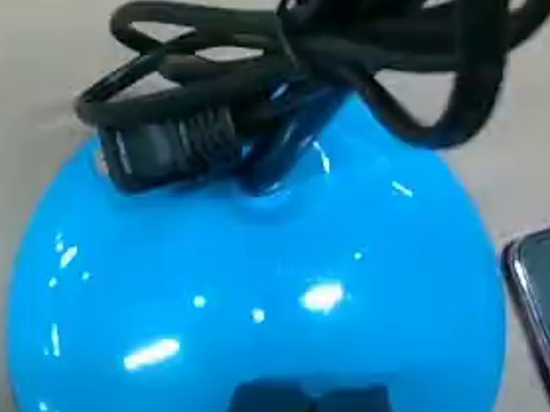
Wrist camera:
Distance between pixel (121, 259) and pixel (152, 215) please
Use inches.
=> 0.6 inches
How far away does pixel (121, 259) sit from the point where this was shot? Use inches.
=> 8.2 inches
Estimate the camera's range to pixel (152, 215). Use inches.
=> 8.2 inches
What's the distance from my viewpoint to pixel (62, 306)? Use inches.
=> 8.0 inches
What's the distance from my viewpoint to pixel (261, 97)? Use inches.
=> 5.9 inches
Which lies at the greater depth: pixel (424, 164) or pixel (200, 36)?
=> pixel (424, 164)
